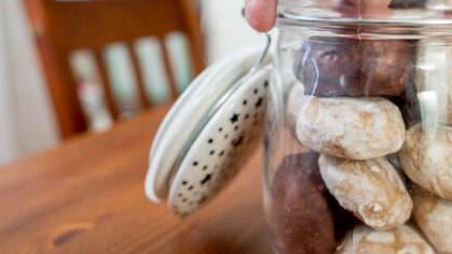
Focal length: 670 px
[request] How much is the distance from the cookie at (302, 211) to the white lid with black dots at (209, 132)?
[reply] 0.057 meters
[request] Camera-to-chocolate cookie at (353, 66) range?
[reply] 0.270 meters
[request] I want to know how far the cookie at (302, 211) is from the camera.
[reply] 0.278 meters
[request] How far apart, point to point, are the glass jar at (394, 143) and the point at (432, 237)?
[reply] 0.043 meters
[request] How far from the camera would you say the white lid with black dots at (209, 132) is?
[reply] 0.300 meters
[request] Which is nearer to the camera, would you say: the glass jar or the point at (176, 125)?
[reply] the glass jar
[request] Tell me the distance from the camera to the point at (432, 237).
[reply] 0.272 meters
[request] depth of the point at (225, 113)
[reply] 0.303 meters
